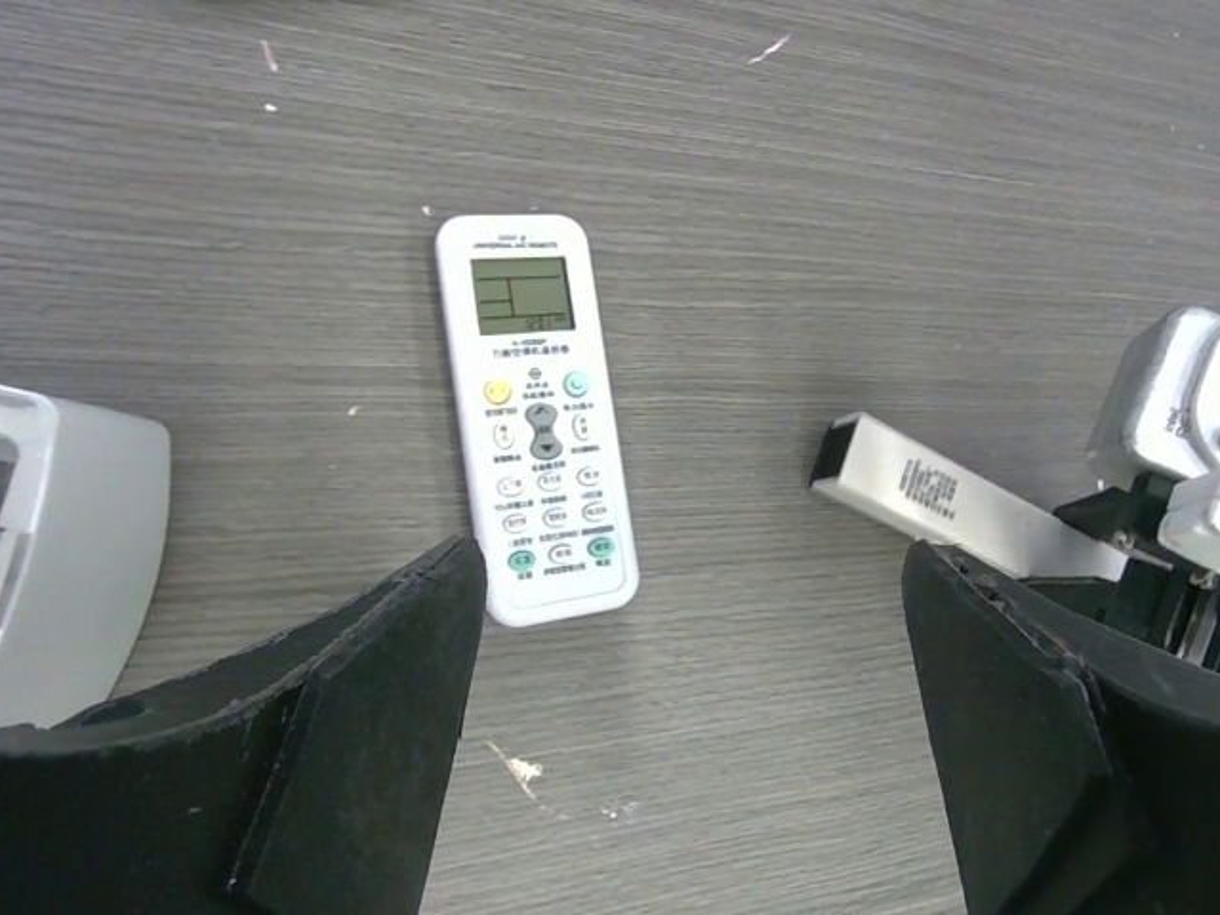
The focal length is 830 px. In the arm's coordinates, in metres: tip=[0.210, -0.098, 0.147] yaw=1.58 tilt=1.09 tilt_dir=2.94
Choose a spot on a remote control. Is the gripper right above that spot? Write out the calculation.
Remote control: pixel (548, 494)
Going straight down, the gripper lands at: (570, 580)
Offset right in the picture ≈ -0.008 m
Offset up in the picture ≈ 0.026 m
Picture right, in the arm's axes = (cos(yaw), sin(yaw)) = (cos(1.58), sin(1.58)) = (-0.009, 1.000)
Picture up, in the arm's axes = (-sin(yaw), cos(yaw)) = (-1.000, -0.009)
Move = offset right × picture right + offset up × picture up = -0.008 × (-0.009, 1.000) + 0.026 × (-1.000, -0.009) = (-0.026, -0.008) m
Target = tip + move = (0.210, -0.098) + (-0.026, -0.008) = (0.184, -0.106) m
Length of the move = √((-0.026)² + (-0.008)²) = 0.027 m
Lined up (within 0.02 m)? 0.027 ≥ 0.02, so no
